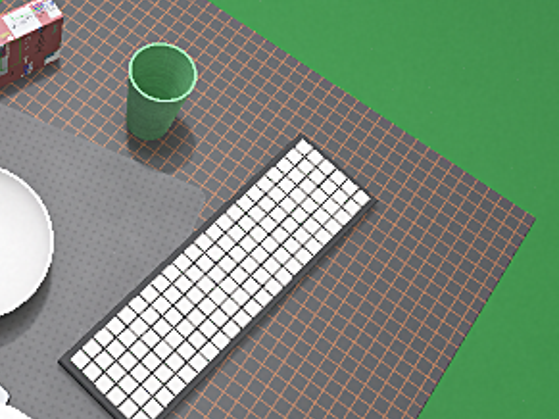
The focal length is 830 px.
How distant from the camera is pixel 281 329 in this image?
1.00 m

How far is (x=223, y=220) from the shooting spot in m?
1.02

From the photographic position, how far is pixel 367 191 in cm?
110.1

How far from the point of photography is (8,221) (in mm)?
943

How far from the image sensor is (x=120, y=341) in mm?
919

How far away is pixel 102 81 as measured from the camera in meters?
1.07

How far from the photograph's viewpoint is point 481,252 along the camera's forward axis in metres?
1.13

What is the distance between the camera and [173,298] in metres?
0.96
